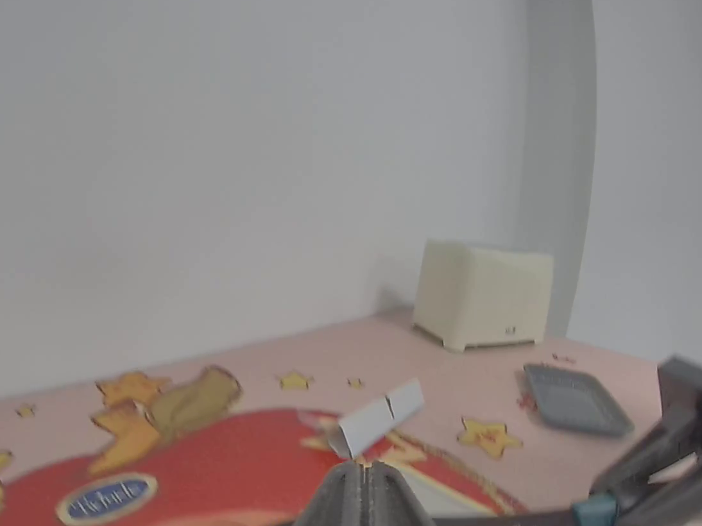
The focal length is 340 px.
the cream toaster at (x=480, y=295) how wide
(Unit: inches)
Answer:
6.1
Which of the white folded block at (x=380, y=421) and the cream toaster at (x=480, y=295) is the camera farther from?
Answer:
cream toaster
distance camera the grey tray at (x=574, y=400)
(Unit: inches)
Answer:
14.4
